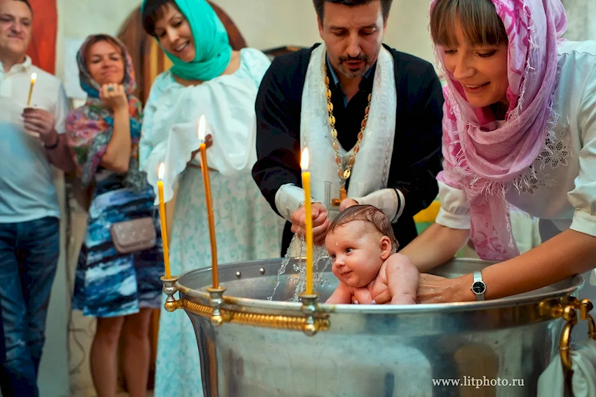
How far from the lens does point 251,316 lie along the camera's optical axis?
0.80m

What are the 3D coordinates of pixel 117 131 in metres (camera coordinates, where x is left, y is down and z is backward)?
(0.70, -0.26, -2.33)

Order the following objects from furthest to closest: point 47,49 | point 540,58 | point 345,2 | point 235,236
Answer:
point 47,49
point 235,236
point 345,2
point 540,58

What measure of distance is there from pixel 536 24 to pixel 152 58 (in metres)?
2.17

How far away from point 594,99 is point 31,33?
7.24 feet

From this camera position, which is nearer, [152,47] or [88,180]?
[88,180]

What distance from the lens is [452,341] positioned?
2.61ft

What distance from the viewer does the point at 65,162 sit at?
2467 mm

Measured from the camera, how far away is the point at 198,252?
2.11 metres

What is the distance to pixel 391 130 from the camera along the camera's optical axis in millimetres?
1596

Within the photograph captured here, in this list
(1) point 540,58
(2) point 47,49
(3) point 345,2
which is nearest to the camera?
(1) point 540,58

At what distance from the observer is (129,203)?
7.64 feet

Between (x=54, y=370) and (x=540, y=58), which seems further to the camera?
(x=54, y=370)

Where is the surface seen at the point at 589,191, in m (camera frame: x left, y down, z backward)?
(-0.48, -0.01, -0.99)

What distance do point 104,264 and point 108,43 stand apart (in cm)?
90

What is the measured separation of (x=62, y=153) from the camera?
2.45 meters

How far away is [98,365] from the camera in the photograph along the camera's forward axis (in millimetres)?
2316

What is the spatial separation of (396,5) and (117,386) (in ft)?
7.41

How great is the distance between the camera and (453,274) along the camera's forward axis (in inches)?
51.4

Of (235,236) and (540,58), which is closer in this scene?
(540,58)

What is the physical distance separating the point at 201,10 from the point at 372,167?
1047 mm

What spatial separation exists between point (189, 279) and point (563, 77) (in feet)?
2.56

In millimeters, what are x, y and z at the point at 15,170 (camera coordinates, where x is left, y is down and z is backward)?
(1101, -108, -2332)
